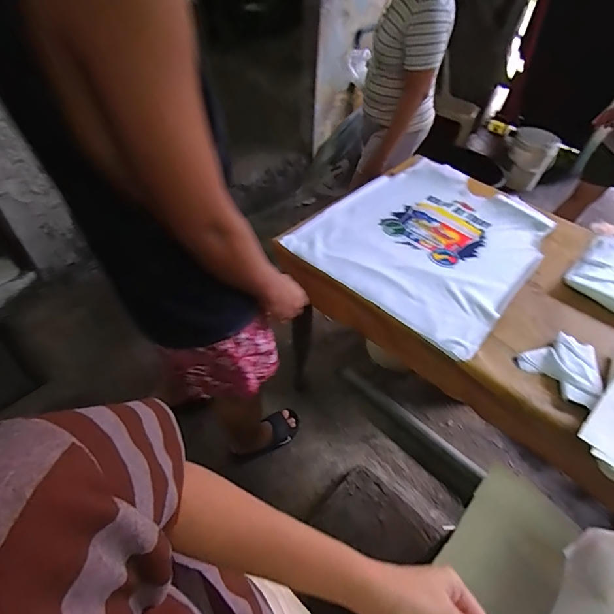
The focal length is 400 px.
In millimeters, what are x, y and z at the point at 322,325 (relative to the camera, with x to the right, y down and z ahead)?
(69, 83, 1783)

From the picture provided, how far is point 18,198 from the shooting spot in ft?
4.965

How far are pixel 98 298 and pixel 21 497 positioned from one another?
5.447 feet

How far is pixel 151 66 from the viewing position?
22.29 inches

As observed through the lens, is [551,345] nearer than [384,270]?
Yes

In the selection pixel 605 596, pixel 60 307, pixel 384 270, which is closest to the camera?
pixel 605 596

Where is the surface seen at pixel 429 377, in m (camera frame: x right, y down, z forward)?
(0.317, 0.184, 1.033)

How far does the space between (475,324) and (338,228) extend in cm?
44.3

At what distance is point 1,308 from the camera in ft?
5.411

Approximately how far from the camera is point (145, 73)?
0.565 metres

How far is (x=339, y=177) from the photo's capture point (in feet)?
6.826

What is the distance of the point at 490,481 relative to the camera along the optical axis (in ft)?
2.611

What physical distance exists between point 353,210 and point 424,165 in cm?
39.3

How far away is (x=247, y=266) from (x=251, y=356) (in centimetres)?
27.8

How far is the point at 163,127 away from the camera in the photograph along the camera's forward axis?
66.6 cm

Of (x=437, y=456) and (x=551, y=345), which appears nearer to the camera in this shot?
(x=551, y=345)

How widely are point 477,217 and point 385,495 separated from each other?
92.5 centimetres

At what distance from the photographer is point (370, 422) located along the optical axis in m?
1.580

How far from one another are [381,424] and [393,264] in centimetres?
78.7

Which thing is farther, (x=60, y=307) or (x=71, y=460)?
(x=60, y=307)

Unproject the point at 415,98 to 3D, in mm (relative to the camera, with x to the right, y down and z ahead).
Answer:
(399, -766, 1464)

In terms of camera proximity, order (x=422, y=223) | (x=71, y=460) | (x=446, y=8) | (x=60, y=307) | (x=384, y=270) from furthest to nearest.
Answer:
(x=60, y=307), (x=446, y=8), (x=422, y=223), (x=384, y=270), (x=71, y=460)

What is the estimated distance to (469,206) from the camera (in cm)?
124.8
